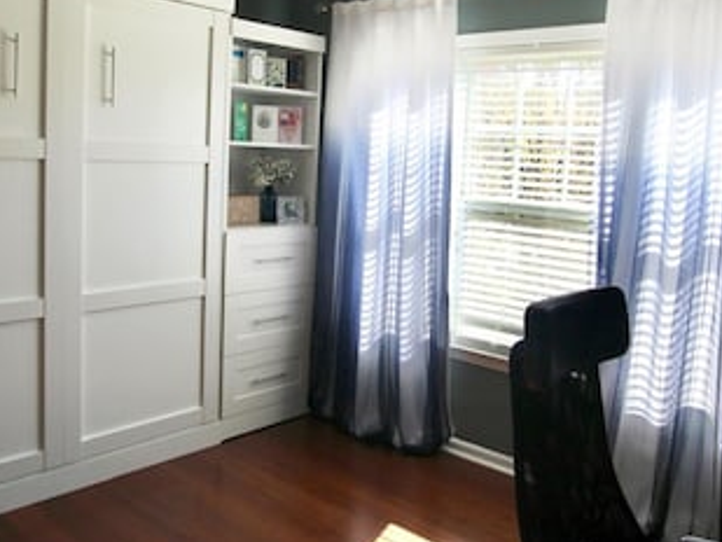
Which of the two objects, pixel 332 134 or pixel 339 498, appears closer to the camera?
pixel 339 498

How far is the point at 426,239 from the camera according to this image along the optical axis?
139 inches

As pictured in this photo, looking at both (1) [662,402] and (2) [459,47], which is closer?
(1) [662,402]

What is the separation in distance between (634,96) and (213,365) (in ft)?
7.48

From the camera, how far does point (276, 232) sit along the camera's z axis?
12.5 ft

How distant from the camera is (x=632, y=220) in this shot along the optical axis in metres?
2.85

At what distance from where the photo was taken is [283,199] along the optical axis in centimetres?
400

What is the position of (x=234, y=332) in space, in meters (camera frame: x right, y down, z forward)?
(-0.64, 0.30, 3.69)

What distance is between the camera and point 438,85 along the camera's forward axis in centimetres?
342

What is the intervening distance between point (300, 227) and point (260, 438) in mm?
1120

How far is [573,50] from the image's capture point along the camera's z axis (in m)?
3.16

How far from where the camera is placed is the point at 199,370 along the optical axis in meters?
3.55

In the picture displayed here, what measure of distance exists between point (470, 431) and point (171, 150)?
1987 millimetres

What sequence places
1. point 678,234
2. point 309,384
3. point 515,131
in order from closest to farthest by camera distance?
point 678,234 → point 515,131 → point 309,384

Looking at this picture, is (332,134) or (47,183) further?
(332,134)

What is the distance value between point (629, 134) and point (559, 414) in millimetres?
1715

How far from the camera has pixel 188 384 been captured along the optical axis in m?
3.51

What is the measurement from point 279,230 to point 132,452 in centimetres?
129

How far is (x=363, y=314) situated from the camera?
12.3ft

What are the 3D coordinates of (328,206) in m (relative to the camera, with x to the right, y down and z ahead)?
(-0.18, -0.36, 3.93)

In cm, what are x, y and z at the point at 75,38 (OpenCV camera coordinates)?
(-114, -93, 280)

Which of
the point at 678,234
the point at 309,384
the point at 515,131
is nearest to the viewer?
the point at 678,234

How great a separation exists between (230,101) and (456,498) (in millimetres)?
2106
